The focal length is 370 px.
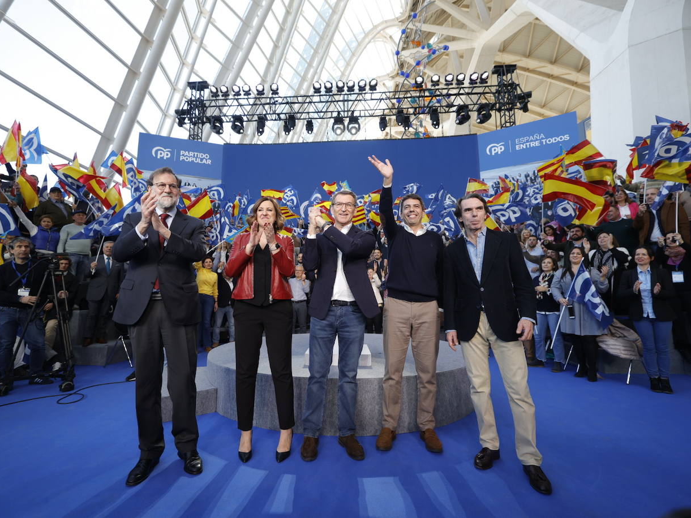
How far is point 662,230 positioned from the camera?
5099mm

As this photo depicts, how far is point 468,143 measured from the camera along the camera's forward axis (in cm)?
1181

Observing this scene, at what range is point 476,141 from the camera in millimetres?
11755

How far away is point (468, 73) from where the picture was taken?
1833cm

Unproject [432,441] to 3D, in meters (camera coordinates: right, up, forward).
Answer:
(0.59, -1.25, 2.52)

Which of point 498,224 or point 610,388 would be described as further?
point 498,224

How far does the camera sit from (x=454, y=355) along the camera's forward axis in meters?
3.58

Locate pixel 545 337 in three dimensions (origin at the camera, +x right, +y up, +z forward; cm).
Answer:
(279, -109, 524)

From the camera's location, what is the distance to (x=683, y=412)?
3354mm

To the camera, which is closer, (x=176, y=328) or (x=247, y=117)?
(x=176, y=328)

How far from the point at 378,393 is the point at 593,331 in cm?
307

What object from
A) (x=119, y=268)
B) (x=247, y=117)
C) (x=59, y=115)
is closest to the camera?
(x=119, y=268)

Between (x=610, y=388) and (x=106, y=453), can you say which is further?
(x=610, y=388)

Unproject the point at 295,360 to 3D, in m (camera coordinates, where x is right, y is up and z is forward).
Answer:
(-0.47, -0.93, 3.34)

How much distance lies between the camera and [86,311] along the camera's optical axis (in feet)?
16.8

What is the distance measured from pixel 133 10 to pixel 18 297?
26.6ft

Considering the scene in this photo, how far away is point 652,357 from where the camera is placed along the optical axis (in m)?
4.07

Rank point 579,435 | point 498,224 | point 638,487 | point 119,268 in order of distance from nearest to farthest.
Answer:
point 638,487
point 579,435
point 119,268
point 498,224

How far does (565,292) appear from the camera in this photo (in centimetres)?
474

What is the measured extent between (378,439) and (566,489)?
111cm

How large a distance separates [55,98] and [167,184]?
7742 mm

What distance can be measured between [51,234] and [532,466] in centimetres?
657

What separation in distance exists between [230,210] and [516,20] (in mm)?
13138
